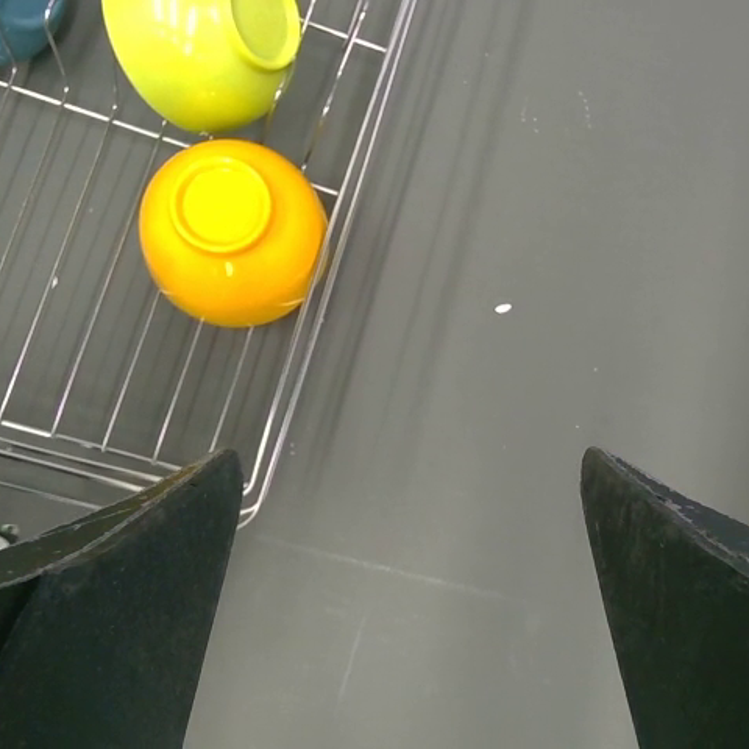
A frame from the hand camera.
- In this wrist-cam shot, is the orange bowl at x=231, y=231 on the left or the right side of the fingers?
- Looks like left.
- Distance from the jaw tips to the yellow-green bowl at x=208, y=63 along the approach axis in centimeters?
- About 25.0 centimetres.
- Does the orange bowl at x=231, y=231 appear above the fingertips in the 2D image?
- Yes.
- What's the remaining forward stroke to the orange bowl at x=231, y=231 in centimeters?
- 18.9 centimetres more.
